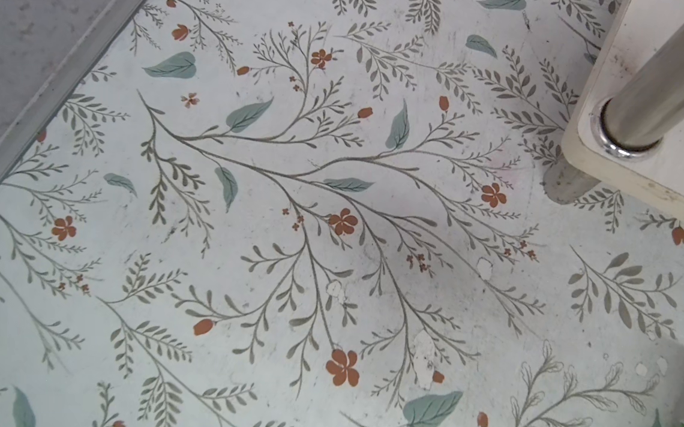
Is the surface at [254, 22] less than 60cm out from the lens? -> Yes
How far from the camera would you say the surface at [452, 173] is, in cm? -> 23.5
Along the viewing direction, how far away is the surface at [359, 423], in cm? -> 20.0
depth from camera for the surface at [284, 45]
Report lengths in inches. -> 10.7
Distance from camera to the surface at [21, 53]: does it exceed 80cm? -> No
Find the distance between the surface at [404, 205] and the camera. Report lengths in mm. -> 232
